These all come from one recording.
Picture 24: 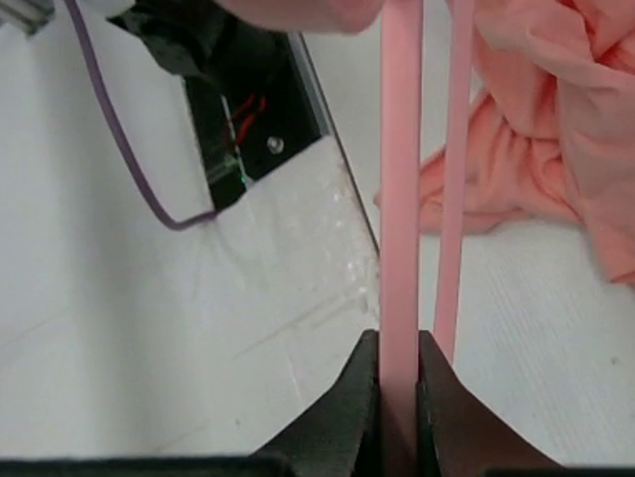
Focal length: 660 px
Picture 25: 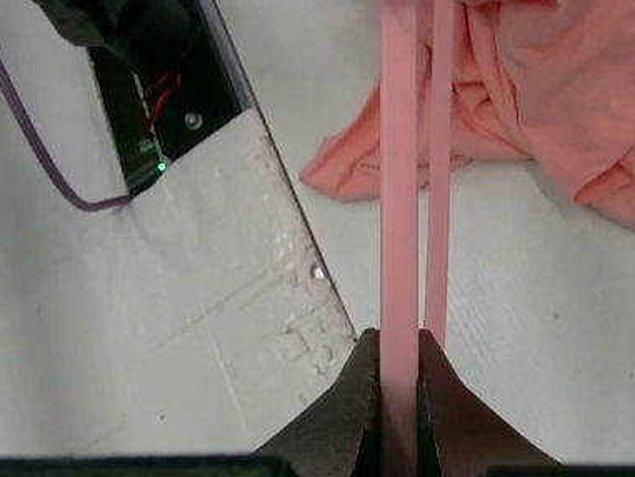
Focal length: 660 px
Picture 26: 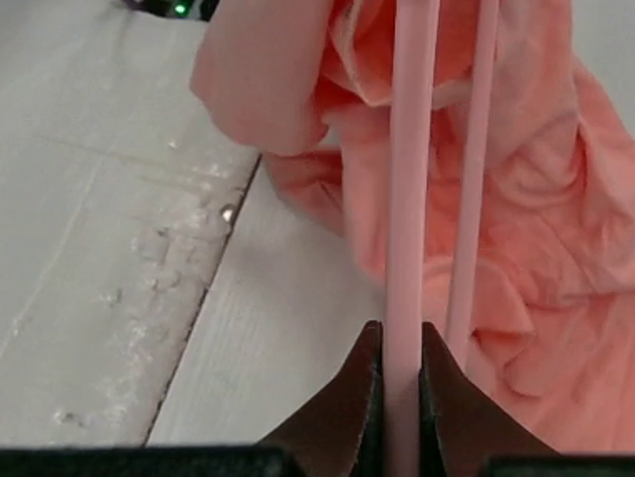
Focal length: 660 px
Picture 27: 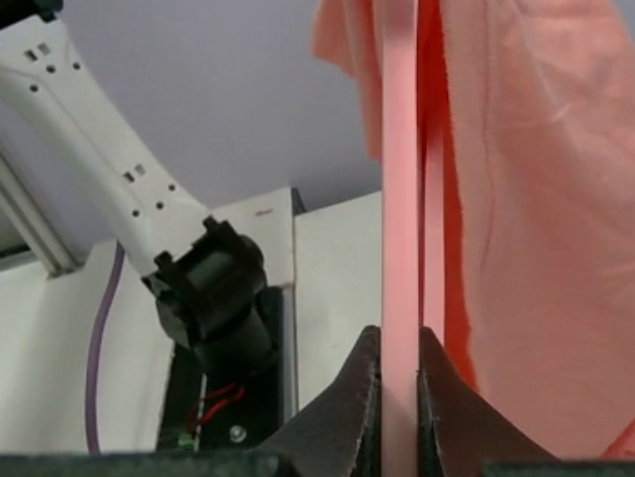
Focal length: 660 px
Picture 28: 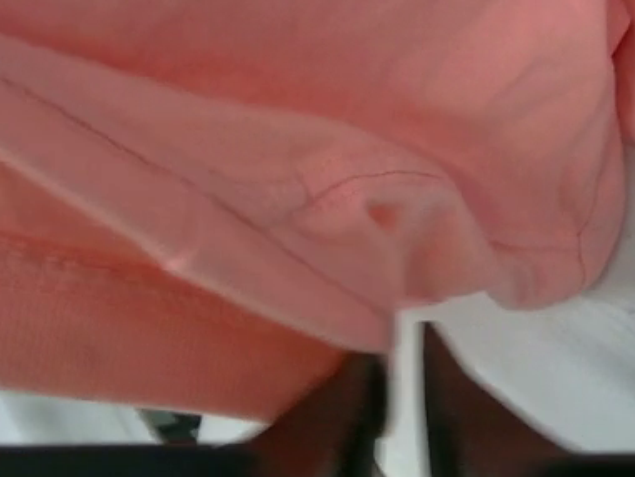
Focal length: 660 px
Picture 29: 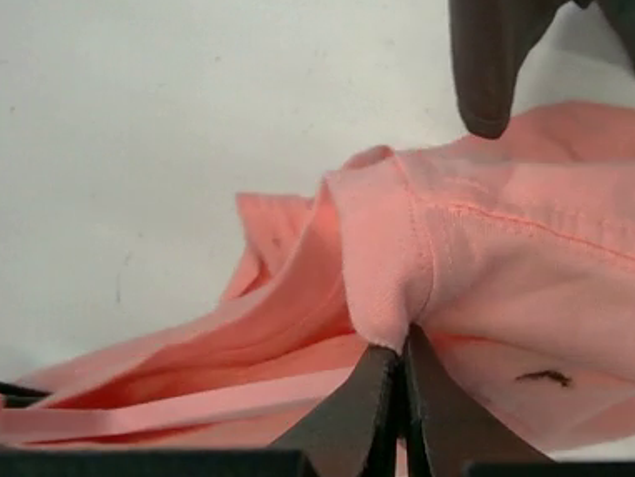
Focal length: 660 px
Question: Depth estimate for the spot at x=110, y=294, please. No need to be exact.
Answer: 22 inches

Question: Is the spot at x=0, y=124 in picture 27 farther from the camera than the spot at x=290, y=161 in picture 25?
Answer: Yes

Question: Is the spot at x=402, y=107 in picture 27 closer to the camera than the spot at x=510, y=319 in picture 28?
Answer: Yes

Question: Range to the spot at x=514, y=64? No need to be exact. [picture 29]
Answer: 13 inches

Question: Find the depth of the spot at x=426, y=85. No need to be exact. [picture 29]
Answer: 18 inches

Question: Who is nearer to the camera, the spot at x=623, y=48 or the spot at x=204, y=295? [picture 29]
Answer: The spot at x=623, y=48

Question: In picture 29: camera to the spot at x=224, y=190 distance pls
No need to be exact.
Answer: 20 inches

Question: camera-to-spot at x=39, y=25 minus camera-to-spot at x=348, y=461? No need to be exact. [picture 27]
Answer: 16 inches

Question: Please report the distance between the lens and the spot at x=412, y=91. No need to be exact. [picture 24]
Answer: 5 inches

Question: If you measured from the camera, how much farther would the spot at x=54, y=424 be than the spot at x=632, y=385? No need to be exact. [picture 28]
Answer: 16 inches

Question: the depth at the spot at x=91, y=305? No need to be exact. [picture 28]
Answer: 5 inches

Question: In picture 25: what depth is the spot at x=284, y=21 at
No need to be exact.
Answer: 20 inches

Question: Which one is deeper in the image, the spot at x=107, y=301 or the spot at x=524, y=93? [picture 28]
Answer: The spot at x=524, y=93

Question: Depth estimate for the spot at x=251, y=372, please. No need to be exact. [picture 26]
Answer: 15 inches

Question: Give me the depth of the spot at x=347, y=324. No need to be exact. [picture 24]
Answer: 18 inches

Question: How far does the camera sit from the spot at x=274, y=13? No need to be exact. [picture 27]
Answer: 29 inches

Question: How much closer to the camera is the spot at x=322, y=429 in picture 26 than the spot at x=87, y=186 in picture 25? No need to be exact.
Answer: 19 inches

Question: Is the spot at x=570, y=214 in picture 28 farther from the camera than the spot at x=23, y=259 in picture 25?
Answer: No

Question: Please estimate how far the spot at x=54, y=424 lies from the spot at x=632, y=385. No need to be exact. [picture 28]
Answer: 21 inches

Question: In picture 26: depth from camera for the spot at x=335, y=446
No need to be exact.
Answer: 3 inches

